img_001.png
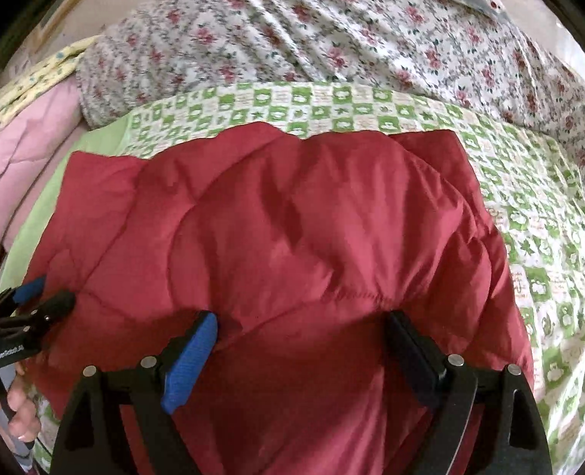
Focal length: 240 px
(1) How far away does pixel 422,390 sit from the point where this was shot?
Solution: Around 2.4in
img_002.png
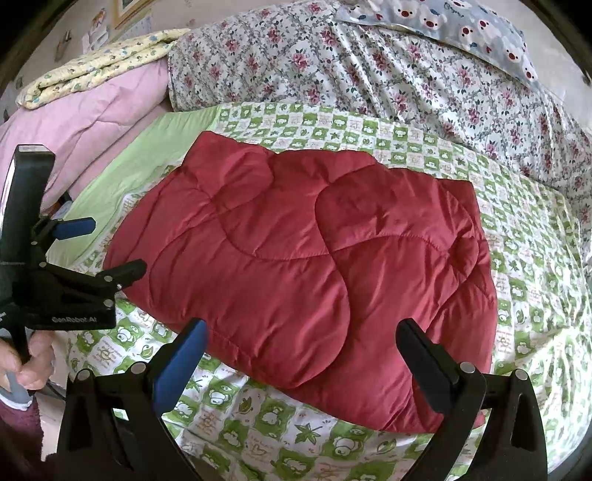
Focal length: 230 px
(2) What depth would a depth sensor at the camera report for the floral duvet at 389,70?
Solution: Around 15.2in
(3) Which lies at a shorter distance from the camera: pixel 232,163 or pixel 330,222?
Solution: Pixel 330,222
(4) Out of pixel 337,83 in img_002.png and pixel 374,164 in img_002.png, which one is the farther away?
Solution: Pixel 337,83 in img_002.png
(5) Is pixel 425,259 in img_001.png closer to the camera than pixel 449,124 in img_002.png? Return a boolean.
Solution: True
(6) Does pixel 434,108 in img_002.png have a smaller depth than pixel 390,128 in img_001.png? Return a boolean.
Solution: False
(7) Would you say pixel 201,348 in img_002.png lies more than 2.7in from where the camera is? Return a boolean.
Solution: True
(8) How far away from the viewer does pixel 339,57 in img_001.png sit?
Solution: Around 14.1in
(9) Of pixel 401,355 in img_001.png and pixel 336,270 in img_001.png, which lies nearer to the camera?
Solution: Pixel 401,355 in img_001.png
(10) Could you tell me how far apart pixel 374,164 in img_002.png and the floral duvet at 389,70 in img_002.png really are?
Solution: Around 14.4in
